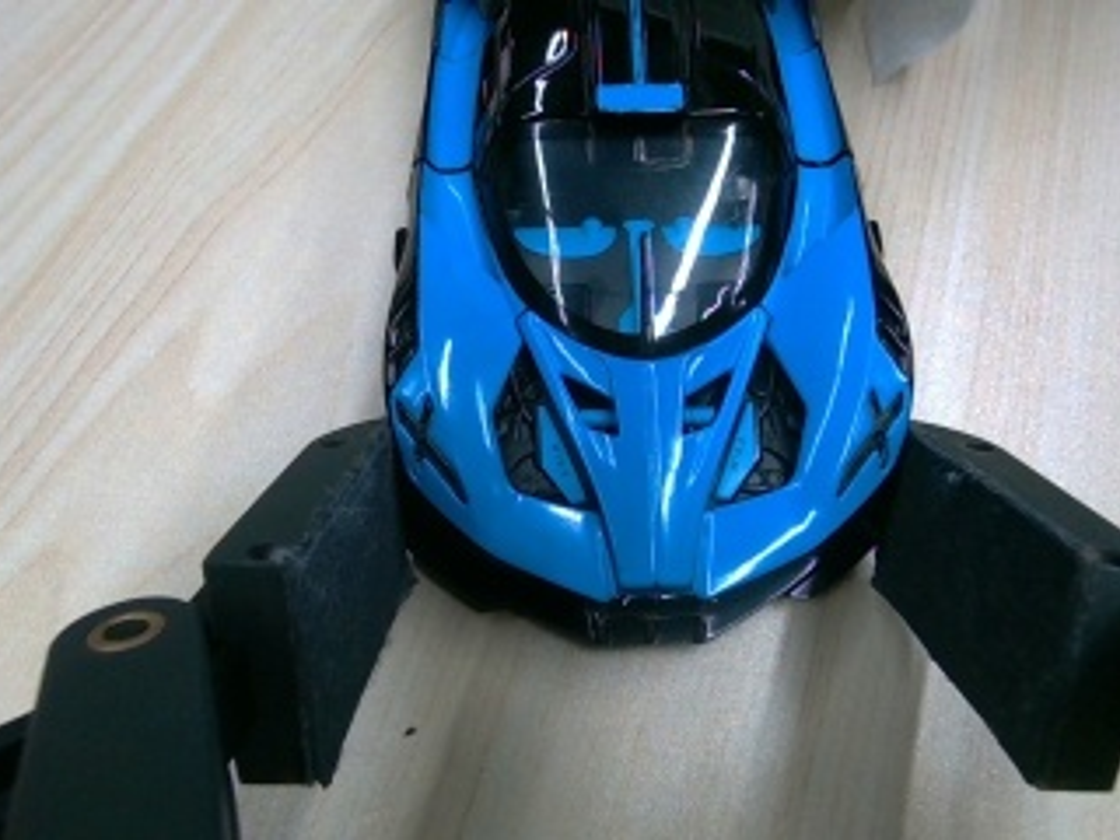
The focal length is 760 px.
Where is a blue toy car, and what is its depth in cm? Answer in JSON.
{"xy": [652, 348], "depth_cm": 8.6}
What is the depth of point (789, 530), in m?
0.082
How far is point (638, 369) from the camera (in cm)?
8.5
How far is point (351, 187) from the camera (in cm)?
13.8
